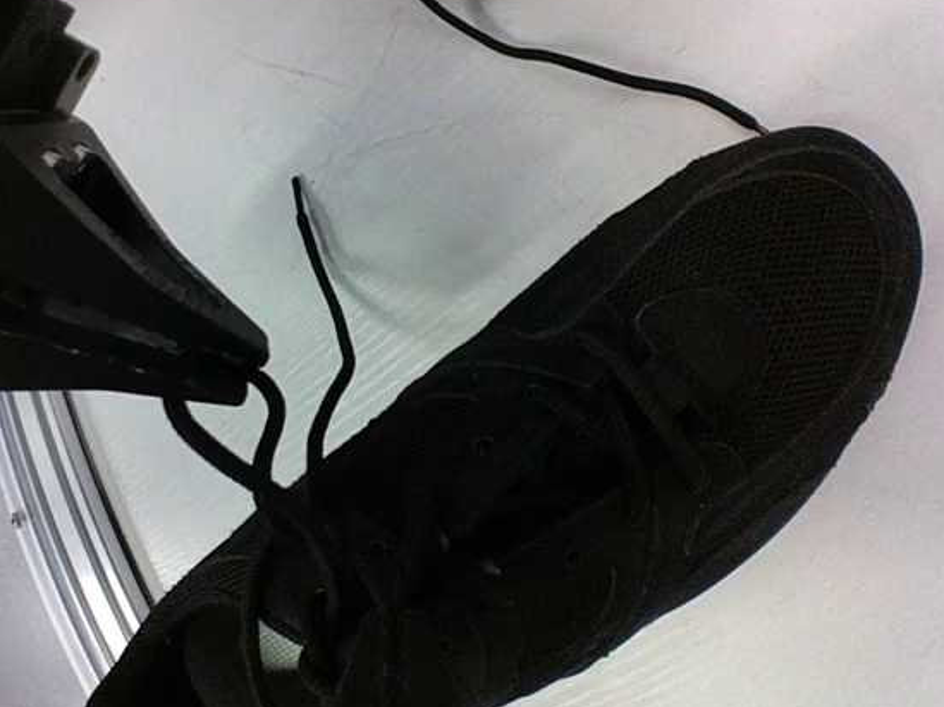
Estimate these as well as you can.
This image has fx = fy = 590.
**Tell me whether the black shoe @ (588,465) is left or right of the end effector.**
The black shoe @ (588,465)? right.

**What forward distance along the gripper's axis separates the fingertips from the black shoe @ (588,465)? (in cm)**
2.8 centimeters in the pointing direction.

**Along the gripper frame's vertical axis, how far is the black shoe @ (588,465) from where the gripper points? (in cm)**
You need 1.4 centimeters up.

